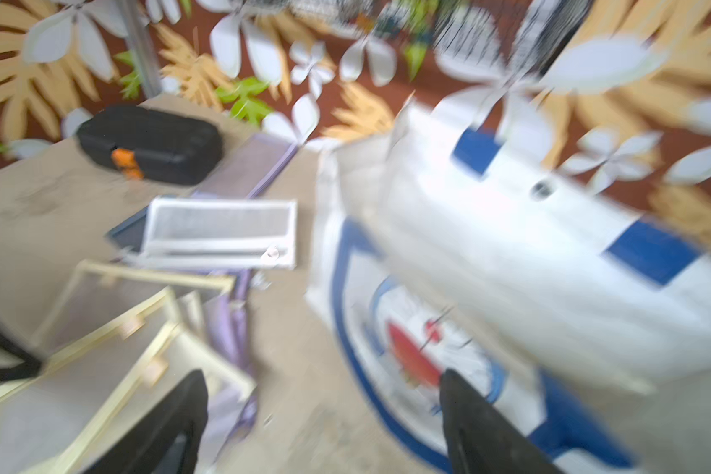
the canvas bag @ <487, 244> separation from fingertips: 262 mm
